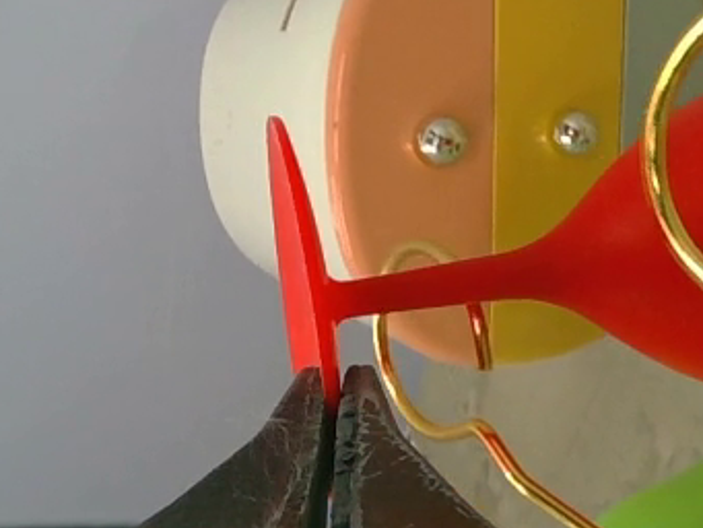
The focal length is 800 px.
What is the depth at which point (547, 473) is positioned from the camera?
0.620 metres

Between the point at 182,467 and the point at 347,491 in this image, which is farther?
the point at 182,467

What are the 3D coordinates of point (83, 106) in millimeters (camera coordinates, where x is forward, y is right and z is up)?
(503, -167, 98)

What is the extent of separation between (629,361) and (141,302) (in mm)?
346

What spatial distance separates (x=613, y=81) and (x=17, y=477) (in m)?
0.504

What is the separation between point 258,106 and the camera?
387mm

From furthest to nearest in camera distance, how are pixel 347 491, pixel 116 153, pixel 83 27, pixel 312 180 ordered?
pixel 116 153
pixel 83 27
pixel 312 180
pixel 347 491

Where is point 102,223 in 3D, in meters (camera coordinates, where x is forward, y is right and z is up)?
(0.546, -0.168, 0.027)

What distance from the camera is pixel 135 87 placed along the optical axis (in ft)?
1.680

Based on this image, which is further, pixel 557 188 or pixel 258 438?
pixel 557 188

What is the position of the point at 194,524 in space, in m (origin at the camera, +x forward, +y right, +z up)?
(0.078, -0.015, -0.025)

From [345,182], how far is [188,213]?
0.268 meters

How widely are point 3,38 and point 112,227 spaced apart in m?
0.142

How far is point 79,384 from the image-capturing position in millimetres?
597

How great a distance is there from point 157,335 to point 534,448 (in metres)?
0.304

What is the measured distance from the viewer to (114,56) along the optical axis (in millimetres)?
497

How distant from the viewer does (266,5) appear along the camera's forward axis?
1.307 feet

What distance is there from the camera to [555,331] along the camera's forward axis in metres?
0.399

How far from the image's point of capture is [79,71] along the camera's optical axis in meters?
0.491

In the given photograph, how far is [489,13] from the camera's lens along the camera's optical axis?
0.344m

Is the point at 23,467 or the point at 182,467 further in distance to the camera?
the point at 182,467

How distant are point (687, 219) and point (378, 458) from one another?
8.8 cm

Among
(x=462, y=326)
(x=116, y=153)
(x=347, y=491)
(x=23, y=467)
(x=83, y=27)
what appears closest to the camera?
(x=347, y=491)
